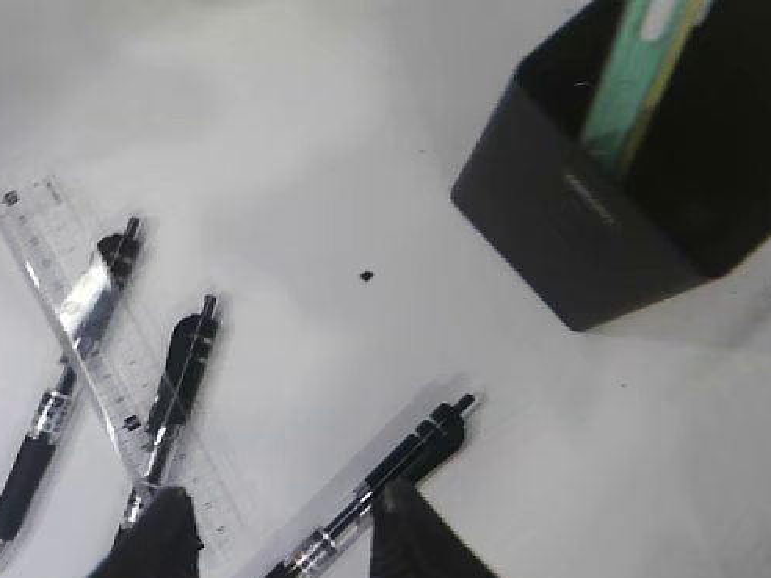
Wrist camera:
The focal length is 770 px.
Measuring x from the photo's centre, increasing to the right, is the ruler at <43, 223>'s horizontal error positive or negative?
Negative
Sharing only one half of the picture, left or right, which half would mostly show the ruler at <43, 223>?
Left
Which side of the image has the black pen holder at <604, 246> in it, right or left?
Right
